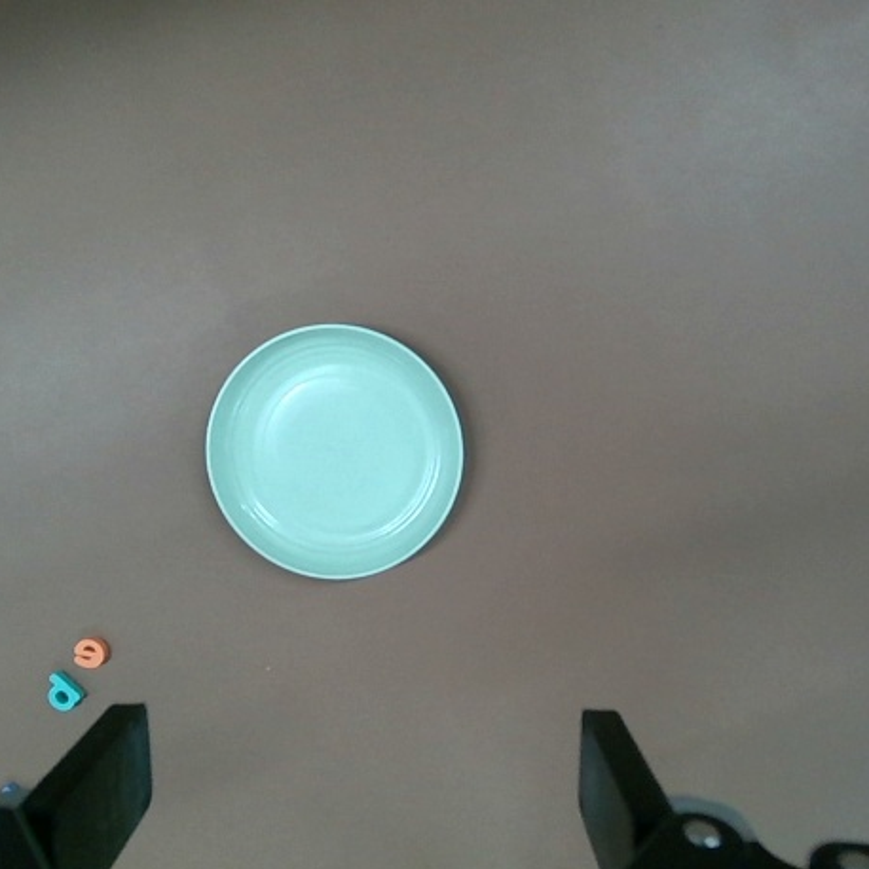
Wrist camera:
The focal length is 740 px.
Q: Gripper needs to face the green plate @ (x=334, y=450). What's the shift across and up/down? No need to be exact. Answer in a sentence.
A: The move is 53 mm to the left and 16 mm up.
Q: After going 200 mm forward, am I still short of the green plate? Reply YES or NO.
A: YES.
